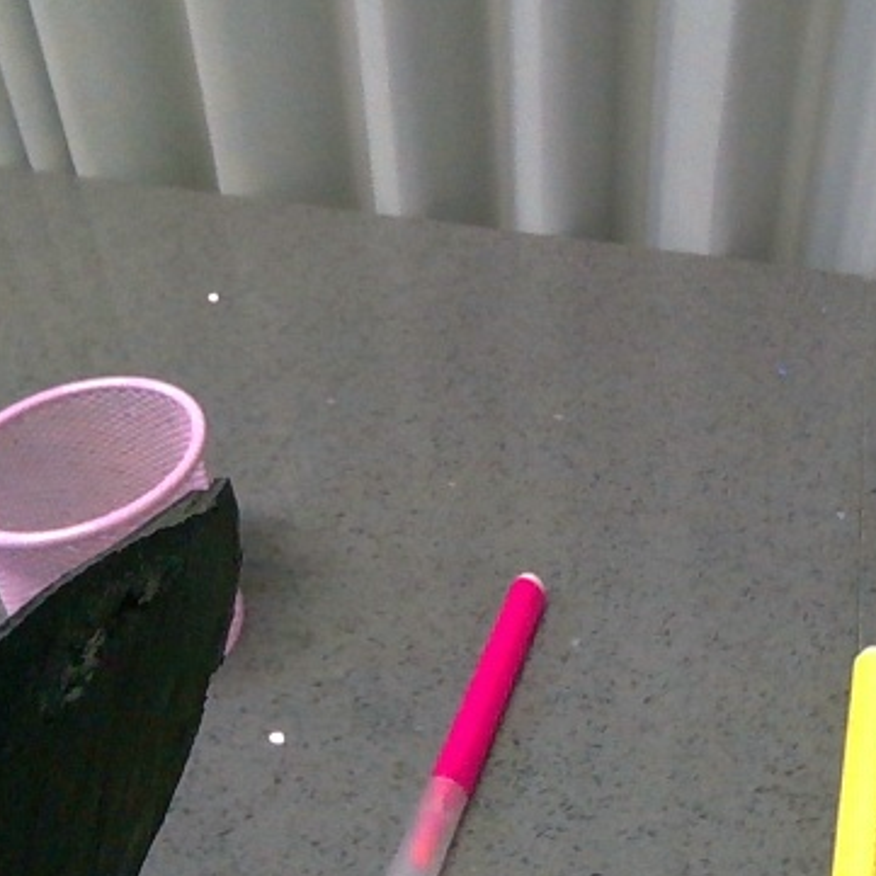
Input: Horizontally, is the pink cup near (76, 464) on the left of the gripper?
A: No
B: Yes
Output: B
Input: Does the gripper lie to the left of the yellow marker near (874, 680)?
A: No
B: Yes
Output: B
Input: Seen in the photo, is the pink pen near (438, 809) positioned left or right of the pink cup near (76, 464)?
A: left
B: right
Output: B
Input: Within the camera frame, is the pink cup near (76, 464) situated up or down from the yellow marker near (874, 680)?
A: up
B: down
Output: A
